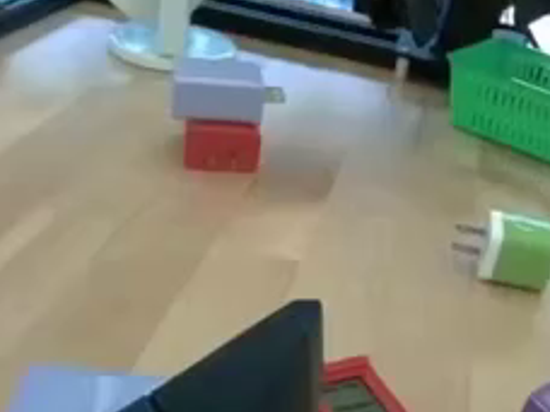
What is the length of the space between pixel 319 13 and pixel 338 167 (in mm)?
309

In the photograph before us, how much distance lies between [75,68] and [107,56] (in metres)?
0.04

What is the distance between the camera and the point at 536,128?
0.58 metres

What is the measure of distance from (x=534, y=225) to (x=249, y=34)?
1.359 ft

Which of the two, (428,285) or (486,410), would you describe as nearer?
(486,410)

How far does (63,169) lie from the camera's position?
47.7 centimetres

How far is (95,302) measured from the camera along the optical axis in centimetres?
37.0

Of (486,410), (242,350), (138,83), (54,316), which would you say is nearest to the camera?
(242,350)

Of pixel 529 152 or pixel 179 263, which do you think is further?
pixel 529 152

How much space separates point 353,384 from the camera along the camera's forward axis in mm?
320

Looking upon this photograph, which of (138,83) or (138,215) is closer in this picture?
(138,215)

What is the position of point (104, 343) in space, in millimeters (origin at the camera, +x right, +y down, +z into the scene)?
(-70, 58, 346)

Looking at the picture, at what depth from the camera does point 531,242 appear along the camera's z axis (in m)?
0.41

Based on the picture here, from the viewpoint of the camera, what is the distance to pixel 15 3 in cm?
67.5

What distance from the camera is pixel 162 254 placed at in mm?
410

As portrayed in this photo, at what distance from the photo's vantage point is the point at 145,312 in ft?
1.21

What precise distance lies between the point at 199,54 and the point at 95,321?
346mm

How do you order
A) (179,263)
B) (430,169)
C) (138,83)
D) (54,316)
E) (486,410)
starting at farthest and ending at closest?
1. (138,83)
2. (430,169)
3. (179,263)
4. (54,316)
5. (486,410)

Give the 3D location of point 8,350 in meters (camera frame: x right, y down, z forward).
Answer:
(-0.105, 0.058, 0.336)

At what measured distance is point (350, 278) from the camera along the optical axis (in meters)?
0.41

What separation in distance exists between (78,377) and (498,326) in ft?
0.73

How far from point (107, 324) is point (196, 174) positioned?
15.5 cm

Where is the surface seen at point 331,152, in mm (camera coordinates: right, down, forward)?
(41, -37, 549)
